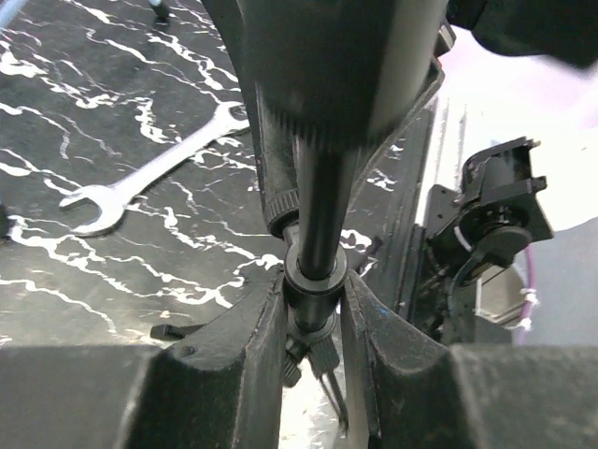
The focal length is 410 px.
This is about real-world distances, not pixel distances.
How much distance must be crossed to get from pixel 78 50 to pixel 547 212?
1.628 feet

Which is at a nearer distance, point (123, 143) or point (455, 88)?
point (123, 143)

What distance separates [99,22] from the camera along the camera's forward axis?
0.488 m

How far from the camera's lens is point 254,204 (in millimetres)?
410

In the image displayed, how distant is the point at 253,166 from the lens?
0.436m

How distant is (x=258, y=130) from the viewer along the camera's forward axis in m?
0.154

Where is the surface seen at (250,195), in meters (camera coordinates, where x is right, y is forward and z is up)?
(-0.048, 0.415, 0.029)

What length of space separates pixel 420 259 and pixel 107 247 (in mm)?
302

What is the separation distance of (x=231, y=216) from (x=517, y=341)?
32.1cm

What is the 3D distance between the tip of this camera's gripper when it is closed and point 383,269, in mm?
277

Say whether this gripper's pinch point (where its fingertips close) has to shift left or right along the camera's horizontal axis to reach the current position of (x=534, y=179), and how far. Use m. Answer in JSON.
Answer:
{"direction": "right", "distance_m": 0.176}

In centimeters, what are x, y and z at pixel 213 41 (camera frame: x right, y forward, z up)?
(-10.9, 52.6, 23.5)

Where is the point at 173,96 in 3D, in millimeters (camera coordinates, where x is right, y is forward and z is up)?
(-139, 458, 142)

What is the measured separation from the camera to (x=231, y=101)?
47.8cm

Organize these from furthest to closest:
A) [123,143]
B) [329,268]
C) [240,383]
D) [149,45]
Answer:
[149,45] > [123,143] > [329,268] > [240,383]

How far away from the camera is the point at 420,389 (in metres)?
0.043

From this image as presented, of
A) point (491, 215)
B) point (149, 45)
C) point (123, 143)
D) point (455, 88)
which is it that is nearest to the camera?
point (491, 215)

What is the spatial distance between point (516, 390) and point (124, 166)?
0.412 metres

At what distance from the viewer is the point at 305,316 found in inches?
5.20

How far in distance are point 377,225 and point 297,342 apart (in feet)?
1.007

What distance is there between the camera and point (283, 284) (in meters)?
0.126

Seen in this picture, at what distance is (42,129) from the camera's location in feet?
1.286

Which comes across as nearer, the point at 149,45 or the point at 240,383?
the point at 240,383

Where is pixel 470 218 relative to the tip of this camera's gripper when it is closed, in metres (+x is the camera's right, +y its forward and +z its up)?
(0.140, 0.186, 0.024)

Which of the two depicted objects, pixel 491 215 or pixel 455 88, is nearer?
pixel 491 215

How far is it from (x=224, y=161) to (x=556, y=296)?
0.410 m

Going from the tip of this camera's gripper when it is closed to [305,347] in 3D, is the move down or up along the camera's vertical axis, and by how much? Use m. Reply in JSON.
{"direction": "down", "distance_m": 0.026}
